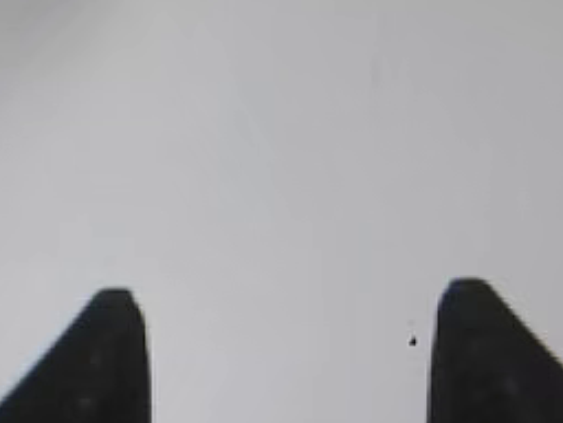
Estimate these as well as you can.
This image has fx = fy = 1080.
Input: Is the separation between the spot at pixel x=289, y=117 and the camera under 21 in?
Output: yes
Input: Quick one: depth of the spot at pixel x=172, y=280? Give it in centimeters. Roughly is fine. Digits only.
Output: 38
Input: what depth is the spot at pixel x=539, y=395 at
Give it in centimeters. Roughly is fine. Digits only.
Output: 9
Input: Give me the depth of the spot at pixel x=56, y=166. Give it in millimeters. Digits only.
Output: 412
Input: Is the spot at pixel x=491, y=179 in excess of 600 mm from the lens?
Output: no
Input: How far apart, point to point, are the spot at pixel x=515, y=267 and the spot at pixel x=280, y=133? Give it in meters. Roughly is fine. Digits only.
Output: 0.10
